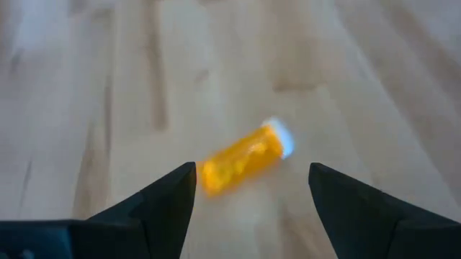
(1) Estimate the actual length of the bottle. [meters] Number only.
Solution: 0.073
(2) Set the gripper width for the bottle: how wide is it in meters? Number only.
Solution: 0.025
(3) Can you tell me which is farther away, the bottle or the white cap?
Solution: white cap
